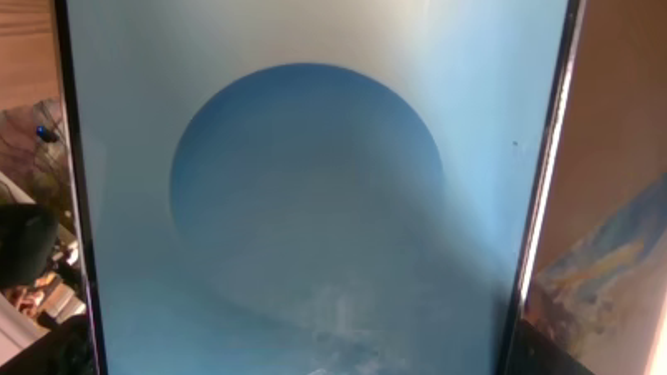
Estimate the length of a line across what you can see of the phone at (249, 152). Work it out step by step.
Real size ≈ 6.9 cm
Endpoints: (73, 152), (553, 152)
Size in the image = 553 - 73 = 480 px
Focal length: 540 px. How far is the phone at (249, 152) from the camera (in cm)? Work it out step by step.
Depth = focal length × real size / size in the image = 540 × 6.9 / 480 = 7.8 cm
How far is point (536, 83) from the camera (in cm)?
7.3
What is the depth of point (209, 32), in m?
0.07
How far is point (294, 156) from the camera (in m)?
0.08
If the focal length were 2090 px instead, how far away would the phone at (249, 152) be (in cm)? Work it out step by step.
Depth = focal length × real size / size in the image = 2090 × 6.9 / 480 = 30.0 cm
